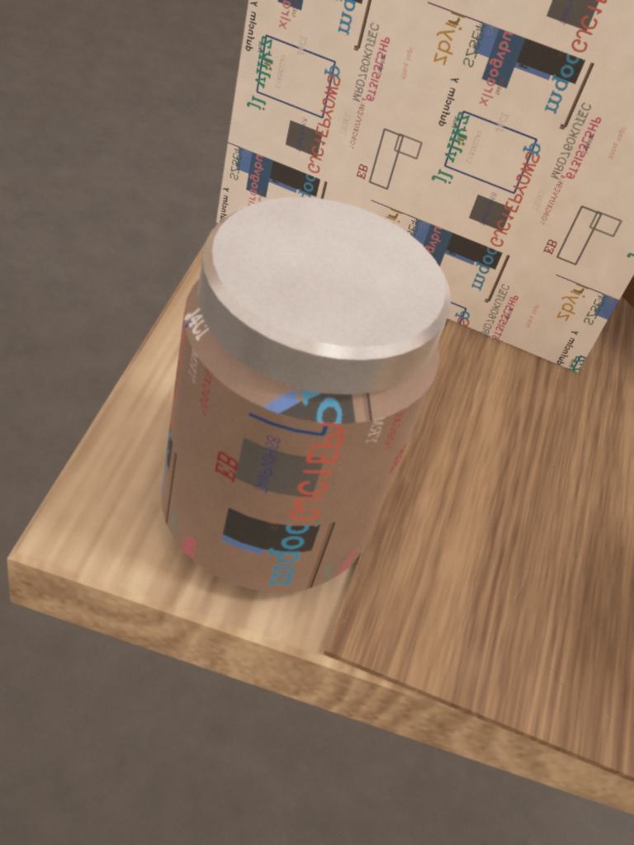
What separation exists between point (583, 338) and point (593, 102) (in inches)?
3.71

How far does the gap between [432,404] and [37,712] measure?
94.1 centimetres

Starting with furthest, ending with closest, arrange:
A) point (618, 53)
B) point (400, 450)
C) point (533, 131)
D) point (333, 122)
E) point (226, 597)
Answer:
1. point (333, 122)
2. point (533, 131)
3. point (618, 53)
4. point (226, 597)
5. point (400, 450)

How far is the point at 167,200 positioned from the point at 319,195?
1.629 m

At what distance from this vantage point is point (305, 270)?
0.214 meters

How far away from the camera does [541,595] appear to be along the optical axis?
0.287 m

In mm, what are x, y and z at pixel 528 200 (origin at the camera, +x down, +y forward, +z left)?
(-81, 328, -77)

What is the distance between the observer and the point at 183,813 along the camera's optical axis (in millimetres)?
1066

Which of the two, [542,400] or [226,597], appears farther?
[542,400]

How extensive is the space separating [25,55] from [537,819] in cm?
202.2

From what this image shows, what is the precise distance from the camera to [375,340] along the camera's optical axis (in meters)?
0.201

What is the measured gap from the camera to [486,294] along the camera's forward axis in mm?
360

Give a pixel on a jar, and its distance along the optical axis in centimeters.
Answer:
(297, 389), 20.8 centimeters

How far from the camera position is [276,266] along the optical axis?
212 mm

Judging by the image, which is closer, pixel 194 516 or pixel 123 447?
pixel 194 516

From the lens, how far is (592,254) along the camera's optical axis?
1.091ft

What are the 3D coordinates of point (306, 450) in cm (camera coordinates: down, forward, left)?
(0.7, 21.5, 0.2)

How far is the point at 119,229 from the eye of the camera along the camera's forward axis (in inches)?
71.14
